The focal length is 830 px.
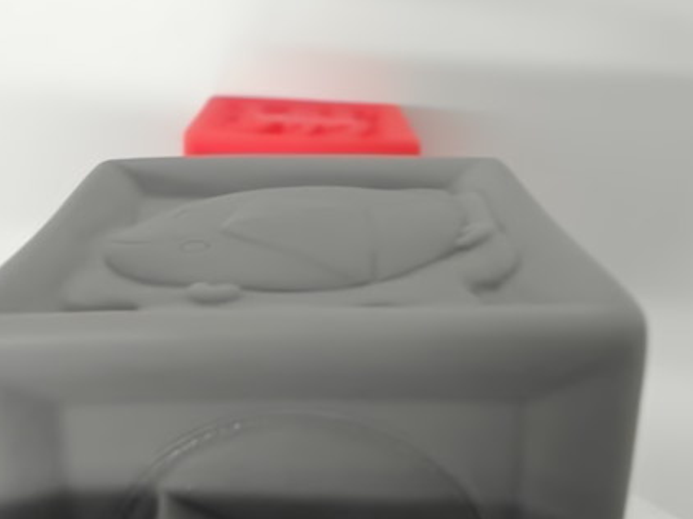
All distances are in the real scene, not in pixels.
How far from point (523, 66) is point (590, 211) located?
48mm

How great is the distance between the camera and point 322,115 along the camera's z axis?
217 millimetres

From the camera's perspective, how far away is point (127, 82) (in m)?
0.231

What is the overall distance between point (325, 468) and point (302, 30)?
179 millimetres

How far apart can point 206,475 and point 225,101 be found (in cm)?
17.3

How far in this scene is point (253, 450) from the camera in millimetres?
67

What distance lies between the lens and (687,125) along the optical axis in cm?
24.0

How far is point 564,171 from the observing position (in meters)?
0.243

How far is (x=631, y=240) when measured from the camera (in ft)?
0.824

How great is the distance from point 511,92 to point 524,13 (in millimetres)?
22

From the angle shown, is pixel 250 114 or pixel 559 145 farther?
pixel 559 145

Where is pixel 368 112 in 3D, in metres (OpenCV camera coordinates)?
(0.006, -0.040, 0.226)

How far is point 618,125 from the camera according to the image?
24.0cm

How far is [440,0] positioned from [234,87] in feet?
0.204

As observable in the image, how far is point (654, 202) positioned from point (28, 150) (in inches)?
7.17

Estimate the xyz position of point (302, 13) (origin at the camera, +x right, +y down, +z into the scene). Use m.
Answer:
(-0.012, -0.068, 0.226)

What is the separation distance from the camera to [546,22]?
0.752 ft

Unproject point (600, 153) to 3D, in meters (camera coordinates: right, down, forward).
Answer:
(0.073, -0.031, 0.242)

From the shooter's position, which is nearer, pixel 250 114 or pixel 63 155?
pixel 250 114

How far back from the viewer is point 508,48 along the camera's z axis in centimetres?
23.1
